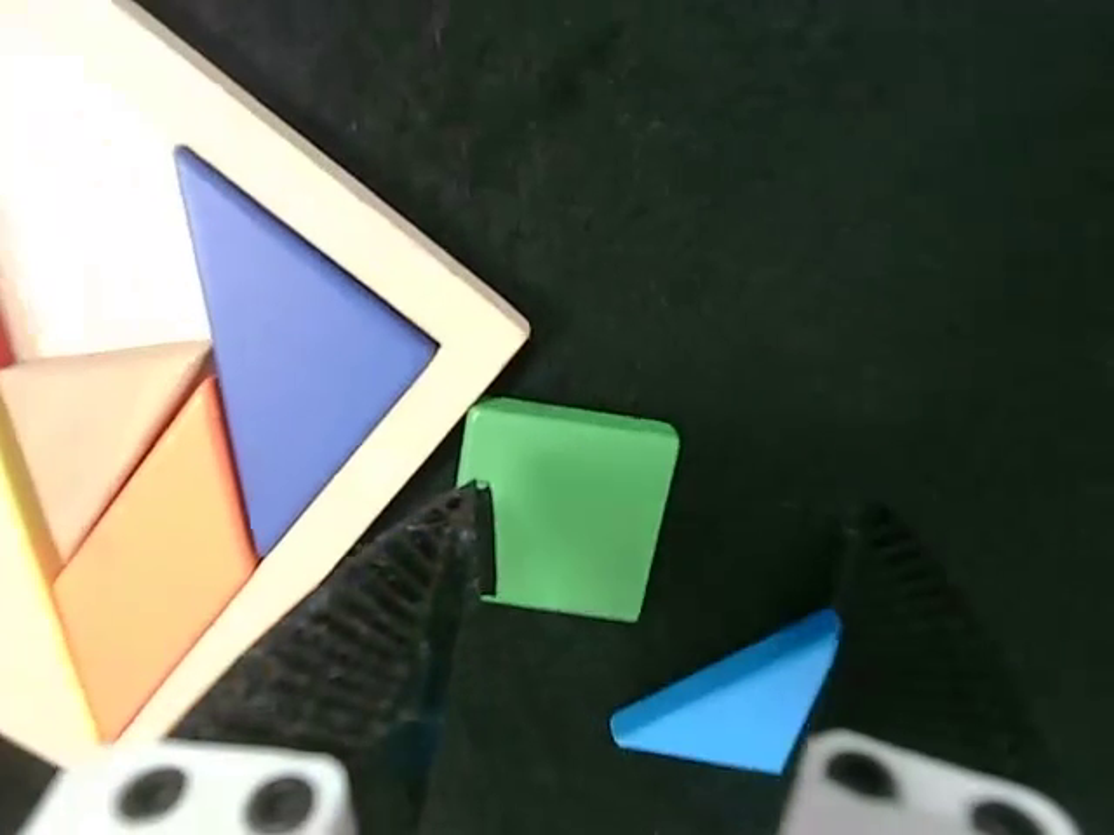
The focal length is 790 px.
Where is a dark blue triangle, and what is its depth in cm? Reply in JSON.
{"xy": [298, 366], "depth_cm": 12.7}
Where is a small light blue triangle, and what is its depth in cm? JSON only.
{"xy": [730, 698], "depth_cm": 14.9}
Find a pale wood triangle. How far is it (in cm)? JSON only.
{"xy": [98, 427], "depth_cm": 13.2}
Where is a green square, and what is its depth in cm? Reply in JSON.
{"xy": [566, 505], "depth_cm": 13.3}
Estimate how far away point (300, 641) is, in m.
0.095
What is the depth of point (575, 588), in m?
0.138
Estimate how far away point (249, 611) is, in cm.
14.1
